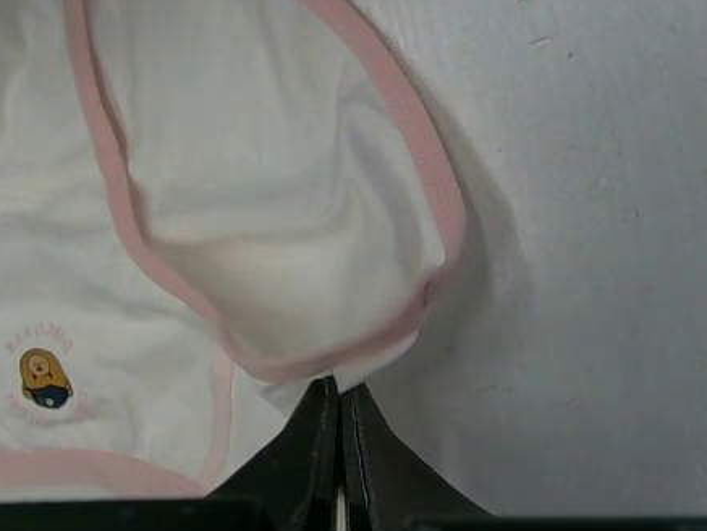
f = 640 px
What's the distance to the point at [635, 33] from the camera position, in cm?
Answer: 12.9 centimeters
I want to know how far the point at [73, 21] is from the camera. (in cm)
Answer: 19.3 centimeters
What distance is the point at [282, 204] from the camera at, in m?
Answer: 0.169 meters
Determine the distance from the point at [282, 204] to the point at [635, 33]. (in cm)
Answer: 9.1 centimeters
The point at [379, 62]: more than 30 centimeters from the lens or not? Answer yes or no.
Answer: no
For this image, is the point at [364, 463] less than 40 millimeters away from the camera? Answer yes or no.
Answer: no
